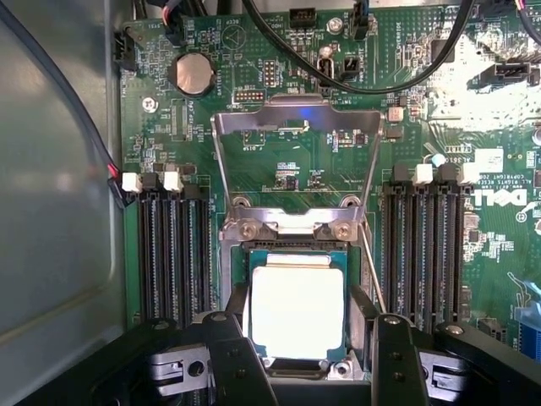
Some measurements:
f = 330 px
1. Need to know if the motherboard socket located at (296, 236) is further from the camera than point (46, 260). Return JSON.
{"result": true}
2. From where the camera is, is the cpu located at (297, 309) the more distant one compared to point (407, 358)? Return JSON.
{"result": true}
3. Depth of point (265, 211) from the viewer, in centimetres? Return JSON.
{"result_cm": 16.6}
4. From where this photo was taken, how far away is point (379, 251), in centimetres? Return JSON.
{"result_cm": 16.6}
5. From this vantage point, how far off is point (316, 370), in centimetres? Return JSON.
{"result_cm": 16.8}
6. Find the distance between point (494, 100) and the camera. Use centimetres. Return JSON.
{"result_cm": 16.0}
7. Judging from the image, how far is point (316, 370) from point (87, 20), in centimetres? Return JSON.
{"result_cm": 20.1}
